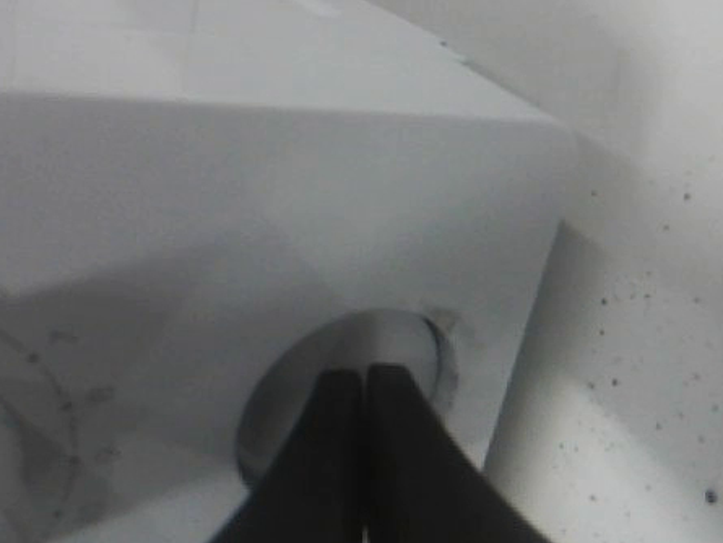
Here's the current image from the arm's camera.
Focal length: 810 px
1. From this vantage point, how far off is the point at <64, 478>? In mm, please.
The point at <64, 478> sits about 99 mm away.
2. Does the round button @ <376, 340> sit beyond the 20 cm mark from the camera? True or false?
False.
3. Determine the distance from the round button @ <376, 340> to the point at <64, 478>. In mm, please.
Around 43 mm, point to point.
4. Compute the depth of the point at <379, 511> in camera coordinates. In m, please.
Looks like 0.086 m.
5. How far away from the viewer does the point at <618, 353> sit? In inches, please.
Its depth is about 5.3 in.
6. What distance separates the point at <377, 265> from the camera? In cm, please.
Roughly 10.6 cm from the viewpoint.
